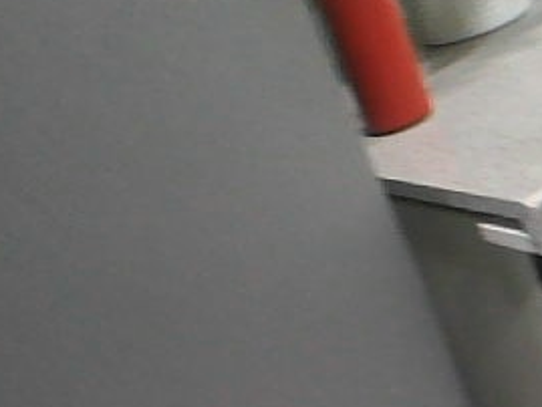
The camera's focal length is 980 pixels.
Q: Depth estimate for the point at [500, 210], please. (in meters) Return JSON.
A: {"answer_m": 0.690}
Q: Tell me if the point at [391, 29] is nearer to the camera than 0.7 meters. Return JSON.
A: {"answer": false}
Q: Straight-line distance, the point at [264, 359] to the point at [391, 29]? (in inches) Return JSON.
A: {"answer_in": 17.3}
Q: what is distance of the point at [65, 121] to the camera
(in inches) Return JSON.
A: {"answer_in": 17.3}
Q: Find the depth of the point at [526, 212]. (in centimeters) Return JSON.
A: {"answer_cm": 66.1}
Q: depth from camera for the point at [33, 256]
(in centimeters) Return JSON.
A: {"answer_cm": 43.2}
